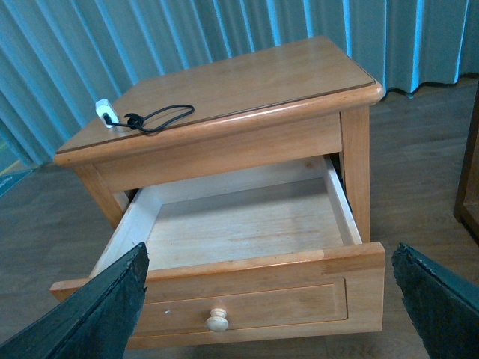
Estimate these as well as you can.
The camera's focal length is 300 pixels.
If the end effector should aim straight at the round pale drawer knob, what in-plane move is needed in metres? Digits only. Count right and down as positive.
(-0.033, +0.223)
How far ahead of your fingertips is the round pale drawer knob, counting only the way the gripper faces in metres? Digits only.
0.127
